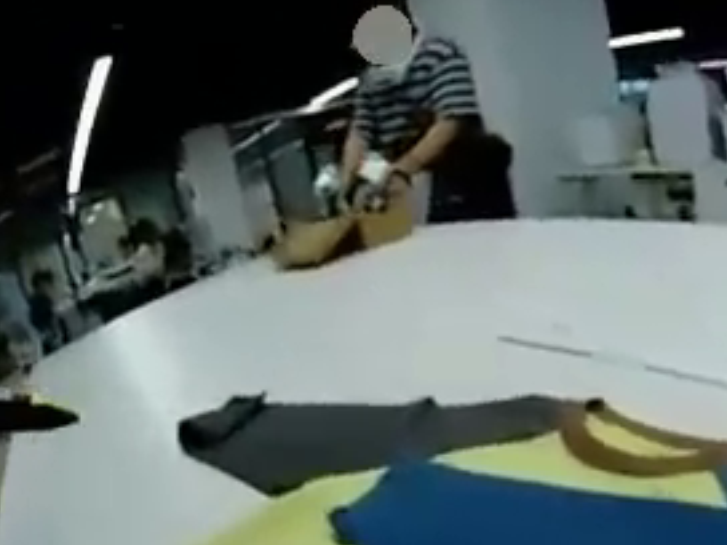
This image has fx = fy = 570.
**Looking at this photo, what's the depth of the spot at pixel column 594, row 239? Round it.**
About 0.94m.

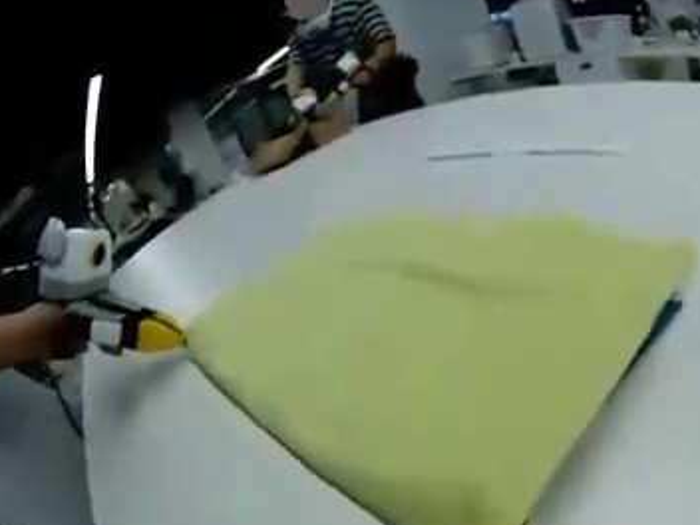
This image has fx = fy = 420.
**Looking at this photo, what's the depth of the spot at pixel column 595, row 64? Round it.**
About 1.88m.

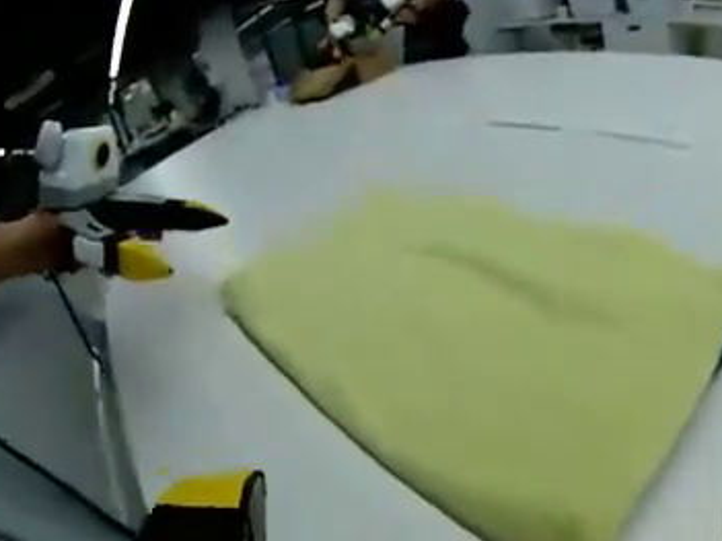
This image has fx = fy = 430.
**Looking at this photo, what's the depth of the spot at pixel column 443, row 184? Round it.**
About 0.45m.

